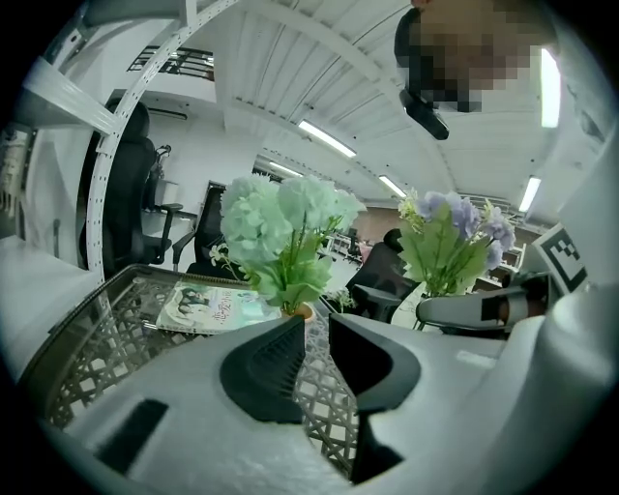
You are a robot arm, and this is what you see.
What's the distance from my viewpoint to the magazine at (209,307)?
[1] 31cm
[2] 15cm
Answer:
[1] 31cm
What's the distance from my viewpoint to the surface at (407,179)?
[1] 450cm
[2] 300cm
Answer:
[2] 300cm
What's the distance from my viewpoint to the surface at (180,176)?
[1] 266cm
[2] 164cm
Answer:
[1] 266cm
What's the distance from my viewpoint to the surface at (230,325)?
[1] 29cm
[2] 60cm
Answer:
[1] 29cm
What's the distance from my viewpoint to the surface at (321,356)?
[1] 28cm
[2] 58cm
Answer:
[1] 28cm
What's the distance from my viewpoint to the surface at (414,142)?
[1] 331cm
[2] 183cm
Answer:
[2] 183cm
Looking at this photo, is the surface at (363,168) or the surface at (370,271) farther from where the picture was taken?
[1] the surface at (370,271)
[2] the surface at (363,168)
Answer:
[2] the surface at (363,168)
